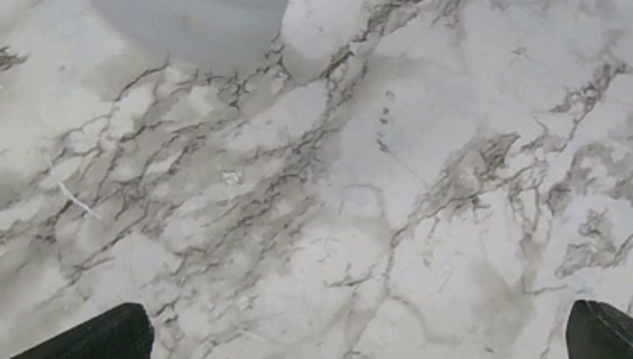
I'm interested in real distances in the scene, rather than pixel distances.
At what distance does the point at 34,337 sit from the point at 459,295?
9.31 inches

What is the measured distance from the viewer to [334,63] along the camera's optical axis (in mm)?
457

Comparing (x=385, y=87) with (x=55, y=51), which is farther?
(x=385, y=87)

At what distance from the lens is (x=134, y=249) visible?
14.69 inches

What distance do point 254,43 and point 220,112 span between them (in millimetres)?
51

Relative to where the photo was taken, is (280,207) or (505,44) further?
(505,44)

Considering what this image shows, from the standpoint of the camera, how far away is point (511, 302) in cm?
45.5

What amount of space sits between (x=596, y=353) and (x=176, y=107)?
315 millimetres

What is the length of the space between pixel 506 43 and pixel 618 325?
431mm

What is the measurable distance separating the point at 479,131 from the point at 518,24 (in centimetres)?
10.2

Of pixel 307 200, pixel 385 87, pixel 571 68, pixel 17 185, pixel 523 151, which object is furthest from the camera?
pixel 571 68

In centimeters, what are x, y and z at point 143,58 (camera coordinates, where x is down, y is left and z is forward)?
(-6.4, 9.1, 40.8)

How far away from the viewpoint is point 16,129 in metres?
0.370

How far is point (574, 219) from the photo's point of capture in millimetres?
499

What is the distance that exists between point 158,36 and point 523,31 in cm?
26.8

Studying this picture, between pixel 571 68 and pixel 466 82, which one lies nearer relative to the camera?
pixel 466 82

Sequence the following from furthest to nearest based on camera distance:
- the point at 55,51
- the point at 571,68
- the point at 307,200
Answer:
1. the point at 571,68
2. the point at 307,200
3. the point at 55,51

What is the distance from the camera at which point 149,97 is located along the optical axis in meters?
0.402

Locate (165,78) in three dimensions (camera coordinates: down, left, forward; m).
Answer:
(-0.053, 0.080, 0.408)

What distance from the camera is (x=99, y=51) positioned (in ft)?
1.308

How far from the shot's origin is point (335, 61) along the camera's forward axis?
18.02 inches

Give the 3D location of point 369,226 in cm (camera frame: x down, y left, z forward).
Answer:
(2.8, -3.2, 43.1)

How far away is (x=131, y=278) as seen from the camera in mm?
367
